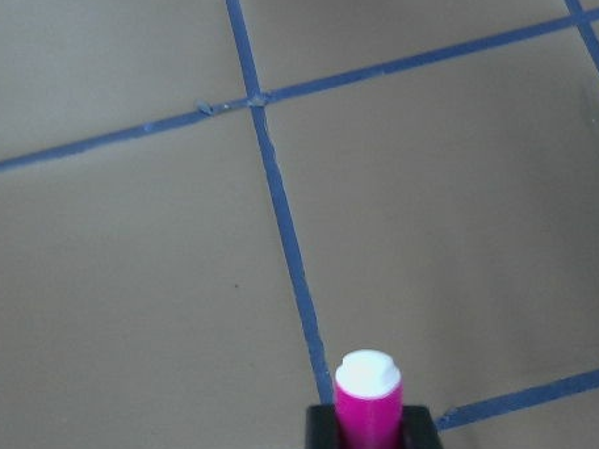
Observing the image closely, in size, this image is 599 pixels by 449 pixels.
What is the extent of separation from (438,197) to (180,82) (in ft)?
0.666

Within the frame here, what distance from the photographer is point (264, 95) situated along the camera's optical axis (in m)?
0.437

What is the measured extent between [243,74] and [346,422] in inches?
13.62

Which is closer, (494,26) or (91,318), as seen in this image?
(91,318)

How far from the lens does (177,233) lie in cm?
40.6

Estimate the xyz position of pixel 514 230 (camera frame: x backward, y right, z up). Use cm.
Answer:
(-38.6, 13.7, -0.4)

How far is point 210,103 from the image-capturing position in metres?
0.439

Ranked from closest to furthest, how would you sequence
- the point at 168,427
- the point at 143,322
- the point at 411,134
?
the point at 168,427, the point at 143,322, the point at 411,134

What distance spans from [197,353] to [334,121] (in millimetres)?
181

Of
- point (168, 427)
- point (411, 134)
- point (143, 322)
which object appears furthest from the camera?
point (411, 134)

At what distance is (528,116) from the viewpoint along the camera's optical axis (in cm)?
41.3

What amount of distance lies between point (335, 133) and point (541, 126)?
0.140 metres

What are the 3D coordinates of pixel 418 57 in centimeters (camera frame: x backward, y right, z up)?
(-43.8, 8.6, 12.1)

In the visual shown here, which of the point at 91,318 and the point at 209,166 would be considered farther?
the point at 209,166

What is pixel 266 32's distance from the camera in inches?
17.95

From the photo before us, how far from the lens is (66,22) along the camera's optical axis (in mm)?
475

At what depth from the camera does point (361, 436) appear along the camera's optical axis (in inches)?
5.45

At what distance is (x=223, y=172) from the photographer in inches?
16.48

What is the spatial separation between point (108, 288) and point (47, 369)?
60mm

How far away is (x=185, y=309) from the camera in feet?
1.270

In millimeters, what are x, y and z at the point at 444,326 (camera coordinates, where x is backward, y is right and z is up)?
(-368, 88, -62)

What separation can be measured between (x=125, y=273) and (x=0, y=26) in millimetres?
233
